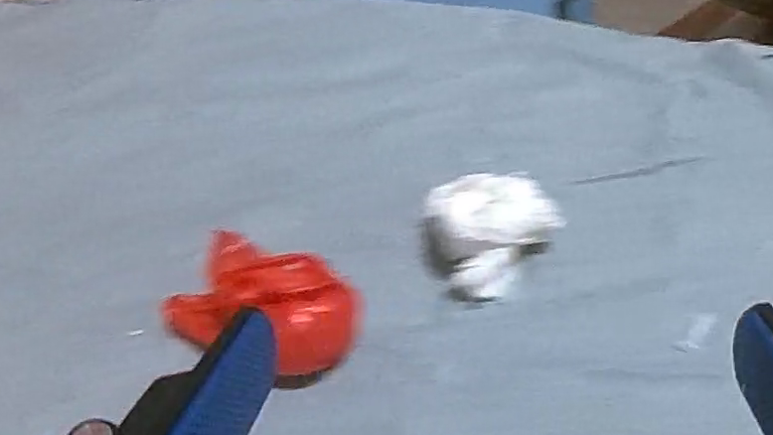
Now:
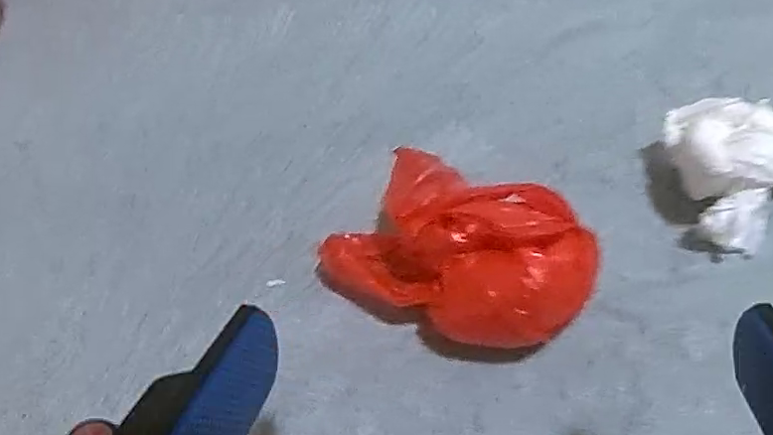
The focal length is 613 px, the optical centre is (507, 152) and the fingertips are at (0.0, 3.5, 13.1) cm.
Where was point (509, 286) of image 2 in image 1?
[284, 332]
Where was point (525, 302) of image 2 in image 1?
[295, 343]
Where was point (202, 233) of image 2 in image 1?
[84, 297]
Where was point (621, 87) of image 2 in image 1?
[418, 164]
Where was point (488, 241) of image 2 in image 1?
[269, 298]
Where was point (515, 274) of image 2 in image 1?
[287, 322]
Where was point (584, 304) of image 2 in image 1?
[350, 344]
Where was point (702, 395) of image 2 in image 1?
[446, 414]
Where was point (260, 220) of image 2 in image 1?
[126, 284]
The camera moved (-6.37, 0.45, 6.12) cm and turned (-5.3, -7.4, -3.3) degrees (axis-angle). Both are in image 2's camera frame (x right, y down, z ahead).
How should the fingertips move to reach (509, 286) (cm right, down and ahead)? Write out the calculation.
Match in image 1: (284, 332)
Lens distortion: too large to triangulate
Depth ≈ 17.7 cm
Right of the camera = (x - centre x) * depth / focal length = (509 - 507) * 17.7 / 613 = 0.1 cm
Down from the camera = (y - centre y) * depth / focal length = (286 - 152) * 17.7 / 613 = 3.9 cm
From the fingertips = (right, down, depth) - fingertips = (0.1, 3.9, 17.7) - (0.0, 3.5, 13.1) = (0.1, 0.4, 4.6) cm
If I closed now, would that point be between the fingertips? no
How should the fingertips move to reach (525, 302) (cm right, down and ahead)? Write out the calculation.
Match in image 1: (295, 343)
Lens distortion: too large to triangulate
Depth ≈ 17.7 cm
Right of the camera = (x - centre x) * depth / focal length = (525 - 507) * 17.7 / 613 = 0.5 cm
Down from the camera = (y - centre y) * depth / focal length = (302 - 152) * 17.7 / 613 = 4.3 cm
From the fingertips = (right, down, depth) - fingertips = (0.5, 4.3, 17.7) - (0.0, 3.5, 13.1) = (0.5, 0.8, 4.6) cm
If I closed now, would that point be between the fingertips? no
